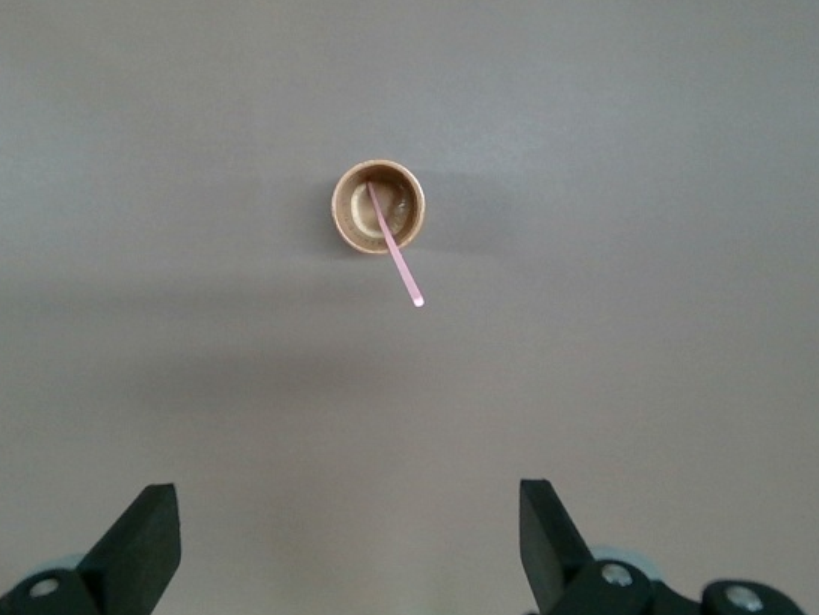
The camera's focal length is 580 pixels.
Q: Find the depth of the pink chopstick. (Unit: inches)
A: 20.3 inches.
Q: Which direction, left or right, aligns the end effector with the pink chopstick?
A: Right.
